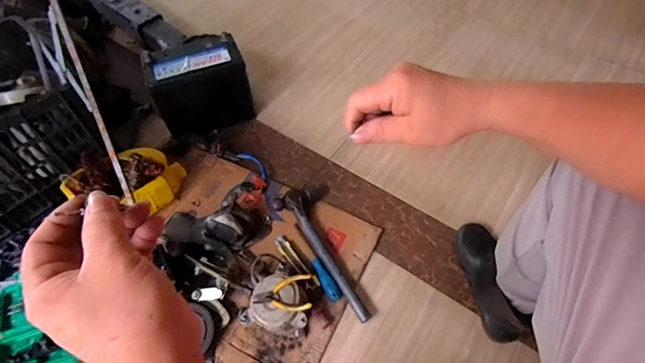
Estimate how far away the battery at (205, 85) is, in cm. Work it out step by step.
Opposite edges: (152, 99), (246, 67)
Real span parallel to the image plane ≈ 25.3 cm
Span in pixels = √((246 − 152)² + (99 − 67)²) = 99 px
Focal length ≈ 390 px
Distance from the camera = focal length × real span ÷ span in pixels = 390 × 25.3 ÷ 99 = 99.7 cm
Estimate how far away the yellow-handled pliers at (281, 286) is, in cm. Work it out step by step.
Opposite edges: (252, 303), (310, 303)
Real span parallel to the image plane ≈ 10.5 cm
Span in pixels = 310 − 252 = 58 px
Distance from the camera = focal length × real span ÷ span in pixels = 390 × 10.5 ÷ 58 = 70.6 cm
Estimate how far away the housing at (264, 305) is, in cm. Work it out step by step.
Opposite edges: (278, 272), (278, 335)
Real span parallel to the image plane ≈ 11.8 cm
Span in pixels = 335 − 272 = 63 px
Distance from the camera = focal length × real span ÷ span in pixels = 390 × 11.8 ÷ 63 = 73.0 cm
